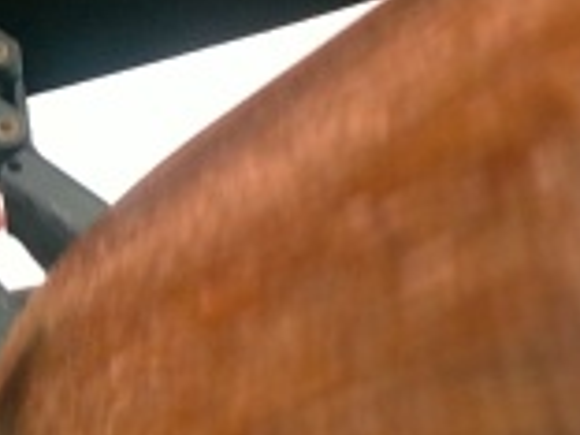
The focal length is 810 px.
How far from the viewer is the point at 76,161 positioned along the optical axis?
16.30 inches

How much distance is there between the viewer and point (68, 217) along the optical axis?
0.522 ft

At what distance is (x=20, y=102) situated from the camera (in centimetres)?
18.4

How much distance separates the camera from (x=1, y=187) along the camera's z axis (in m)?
0.168
